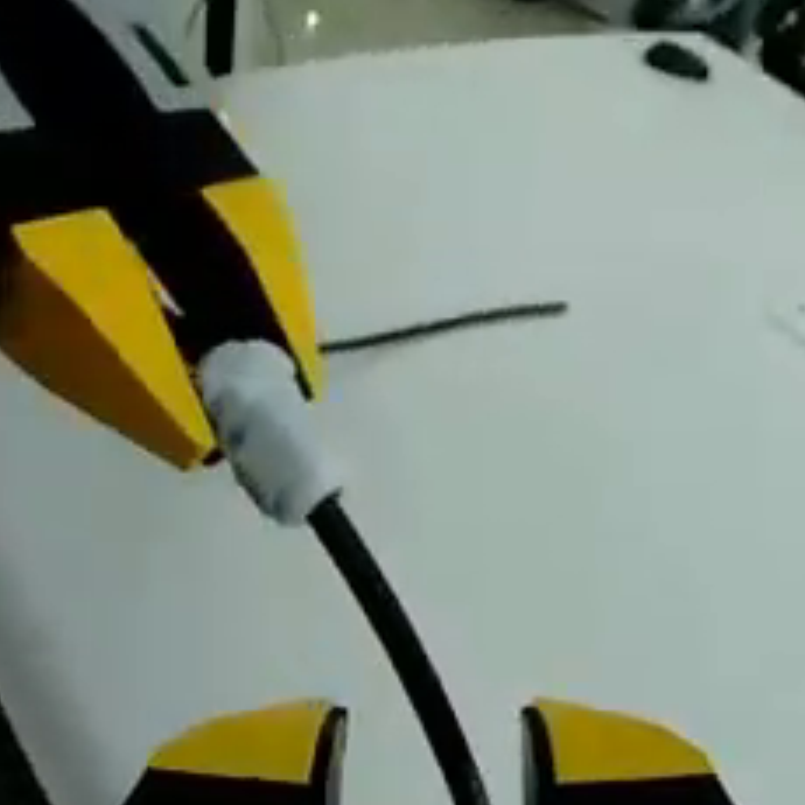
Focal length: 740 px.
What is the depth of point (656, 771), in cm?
7.5
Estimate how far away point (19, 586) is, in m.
0.280
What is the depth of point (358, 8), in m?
2.854
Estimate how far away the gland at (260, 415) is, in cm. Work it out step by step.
Actual size ≈ 3.3 cm
Edges: (233, 345), (302, 524)
Size in the image = √((302 − 233)² + (524 − 345)²) = 192 px
Depth = focal length × actual size ÷ size in the image = 740 × 3.3 ÷ 192 = 12.7 cm
